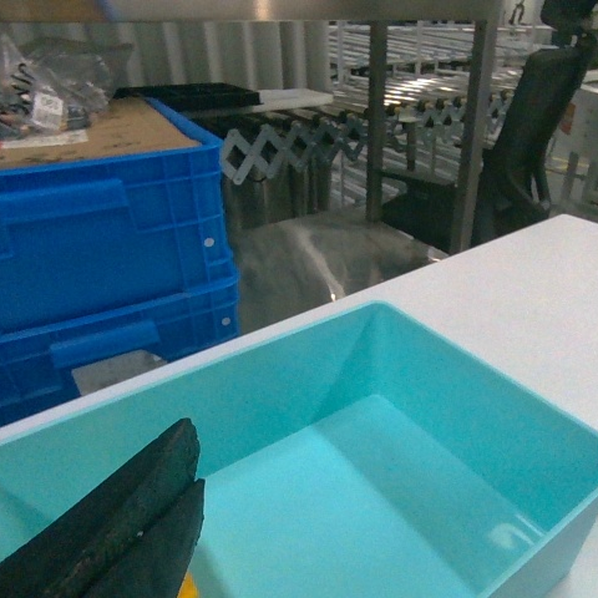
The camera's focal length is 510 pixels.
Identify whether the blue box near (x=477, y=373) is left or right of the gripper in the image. Aligning the TCP with the blue box near (x=477, y=373) requires a shift to the right.
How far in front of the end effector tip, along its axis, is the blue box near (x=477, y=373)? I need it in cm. The forward offset of the blue box near (x=477, y=373) from the gripper's fingertips along the gripper's pointing direction is 21.7 cm.
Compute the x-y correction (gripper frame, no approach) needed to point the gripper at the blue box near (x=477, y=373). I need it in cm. To line the gripper up with the blue box near (x=477, y=373) in its own frame, it should move 7.5 cm right and 15.5 cm down.
